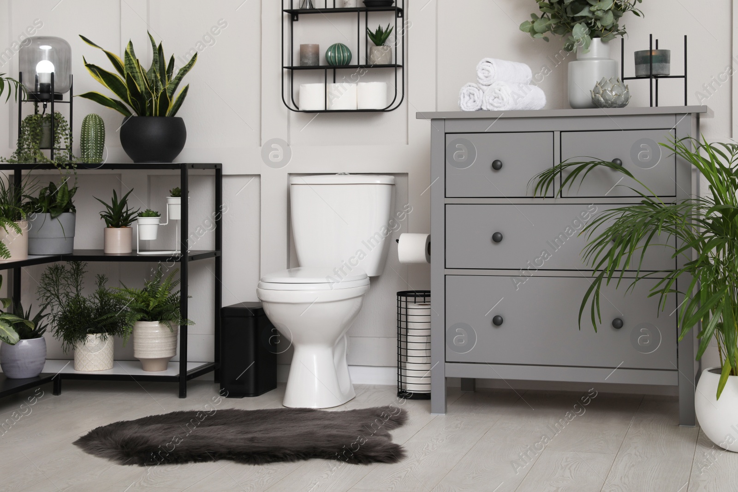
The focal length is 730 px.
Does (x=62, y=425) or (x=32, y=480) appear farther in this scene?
(x=62, y=425)

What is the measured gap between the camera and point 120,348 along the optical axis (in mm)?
3127

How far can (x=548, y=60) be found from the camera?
9.00 ft

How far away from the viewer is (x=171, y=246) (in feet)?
10.1

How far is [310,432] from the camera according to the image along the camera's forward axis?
2.14 metres

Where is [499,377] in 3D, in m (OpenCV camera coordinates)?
(0.43, 0.43, 2.38)

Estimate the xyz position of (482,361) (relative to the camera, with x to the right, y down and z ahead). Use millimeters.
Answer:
(373, 381, 2393)

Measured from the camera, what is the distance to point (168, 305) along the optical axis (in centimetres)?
277

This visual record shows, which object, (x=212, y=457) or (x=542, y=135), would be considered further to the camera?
(x=542, y=135)

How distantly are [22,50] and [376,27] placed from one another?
4.64ft

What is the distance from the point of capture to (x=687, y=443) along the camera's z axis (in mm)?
2084

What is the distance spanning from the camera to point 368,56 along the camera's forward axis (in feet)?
9.39

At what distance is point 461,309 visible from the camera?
7.88 ft

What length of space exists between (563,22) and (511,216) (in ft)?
2.54

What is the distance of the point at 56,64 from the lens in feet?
9.56

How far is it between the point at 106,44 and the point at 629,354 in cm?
243

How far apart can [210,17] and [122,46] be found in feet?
1.34

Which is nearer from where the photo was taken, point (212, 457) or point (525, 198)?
point (212, 457)

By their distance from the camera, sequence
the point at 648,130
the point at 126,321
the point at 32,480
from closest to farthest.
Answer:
the point at 32,480 → the point at 648,130 → the point at 126,321

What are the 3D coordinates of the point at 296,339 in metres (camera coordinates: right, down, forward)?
(-0.25, 0.32, 2.47)

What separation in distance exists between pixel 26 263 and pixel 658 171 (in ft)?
7.08

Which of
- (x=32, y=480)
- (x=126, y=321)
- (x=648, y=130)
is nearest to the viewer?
(x=32, y=480)

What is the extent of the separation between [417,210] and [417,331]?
0.50 metres
